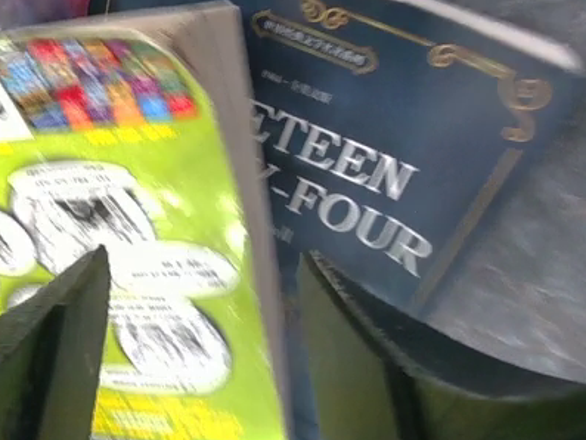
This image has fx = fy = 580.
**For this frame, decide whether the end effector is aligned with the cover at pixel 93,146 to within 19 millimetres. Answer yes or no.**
no

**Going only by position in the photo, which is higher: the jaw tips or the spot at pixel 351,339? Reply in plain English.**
In the photo, the jaw tips appear higher than the spot at pixel 351,339.

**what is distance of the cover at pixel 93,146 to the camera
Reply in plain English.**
The distance between the lens and the cover at pixel 93,146 is 167 millimetres.

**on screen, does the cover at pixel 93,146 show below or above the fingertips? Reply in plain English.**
In the image, the cover at pixel 93,146 is above the fingertips.

